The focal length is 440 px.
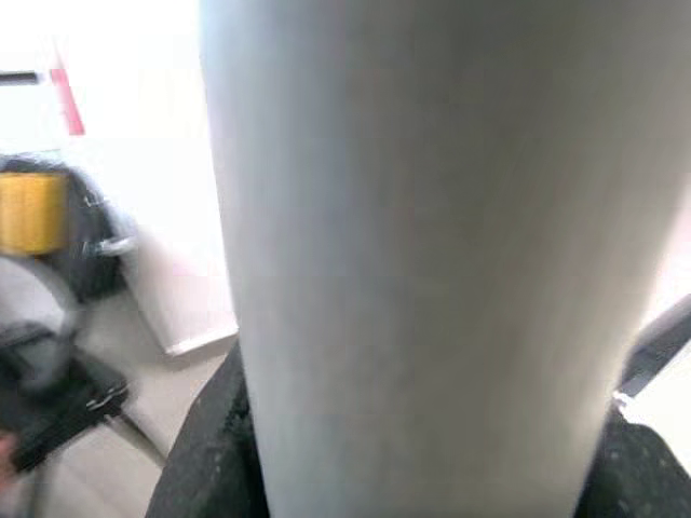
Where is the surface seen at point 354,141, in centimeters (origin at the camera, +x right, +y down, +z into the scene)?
(0.1, -1.1, 4.2)

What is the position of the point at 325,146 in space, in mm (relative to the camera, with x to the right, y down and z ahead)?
(-2, -11, 42)

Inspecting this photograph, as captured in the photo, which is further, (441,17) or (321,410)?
(321,410)

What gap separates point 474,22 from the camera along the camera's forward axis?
36 mm

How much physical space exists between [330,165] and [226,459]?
0.044 metres

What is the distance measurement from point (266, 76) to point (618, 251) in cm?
4.0

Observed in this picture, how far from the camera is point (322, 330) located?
0.051 m

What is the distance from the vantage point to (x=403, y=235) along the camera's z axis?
44 millimetres

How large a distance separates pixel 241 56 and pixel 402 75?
16 mm

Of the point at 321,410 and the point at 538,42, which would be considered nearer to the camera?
the point at 538,42

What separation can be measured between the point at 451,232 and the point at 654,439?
51 mm

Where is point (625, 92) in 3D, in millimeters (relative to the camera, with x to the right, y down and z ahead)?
(24, -14, 39)

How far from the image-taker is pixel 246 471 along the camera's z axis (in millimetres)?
64

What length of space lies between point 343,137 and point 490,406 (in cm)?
3.5

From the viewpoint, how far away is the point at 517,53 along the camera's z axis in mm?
37

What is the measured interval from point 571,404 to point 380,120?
4.2 cm

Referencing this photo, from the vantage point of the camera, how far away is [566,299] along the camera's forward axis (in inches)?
1.87

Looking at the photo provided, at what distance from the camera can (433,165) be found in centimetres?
4.1

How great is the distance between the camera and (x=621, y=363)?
0.057 m

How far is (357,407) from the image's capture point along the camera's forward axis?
0.179 feet
